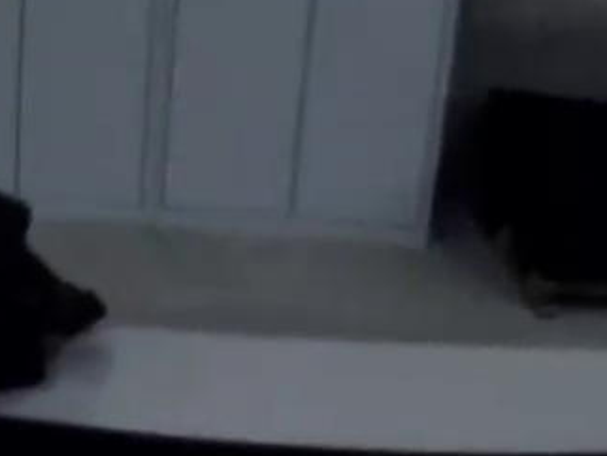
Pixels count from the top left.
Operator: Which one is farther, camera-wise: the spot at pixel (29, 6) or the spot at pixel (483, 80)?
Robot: spot at pixel (483, 80)
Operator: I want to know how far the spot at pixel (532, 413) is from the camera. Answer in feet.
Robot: 3.5
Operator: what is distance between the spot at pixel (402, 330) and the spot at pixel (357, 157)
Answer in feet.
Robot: 2.7
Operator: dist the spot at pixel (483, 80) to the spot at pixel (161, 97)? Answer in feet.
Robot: 4.5
